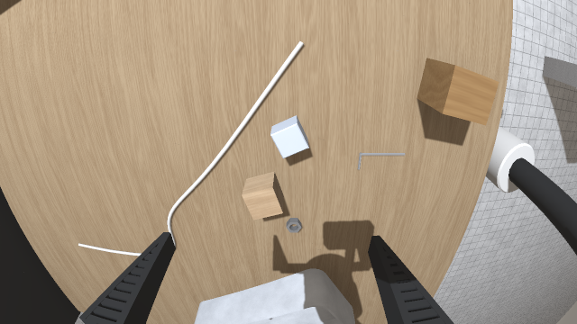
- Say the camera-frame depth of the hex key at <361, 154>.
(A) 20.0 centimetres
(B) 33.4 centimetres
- B
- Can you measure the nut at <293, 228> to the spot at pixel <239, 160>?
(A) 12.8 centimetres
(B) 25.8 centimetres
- A
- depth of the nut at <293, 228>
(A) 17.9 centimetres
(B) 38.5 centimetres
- B
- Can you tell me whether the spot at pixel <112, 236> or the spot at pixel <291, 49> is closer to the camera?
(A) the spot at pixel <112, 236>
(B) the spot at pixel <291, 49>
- B
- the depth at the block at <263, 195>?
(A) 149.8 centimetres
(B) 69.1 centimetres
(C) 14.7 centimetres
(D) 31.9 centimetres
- D
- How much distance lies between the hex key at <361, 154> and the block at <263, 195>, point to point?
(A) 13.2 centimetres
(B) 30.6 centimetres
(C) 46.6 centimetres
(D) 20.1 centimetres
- A
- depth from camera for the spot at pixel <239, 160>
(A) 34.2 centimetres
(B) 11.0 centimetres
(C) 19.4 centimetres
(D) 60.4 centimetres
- A
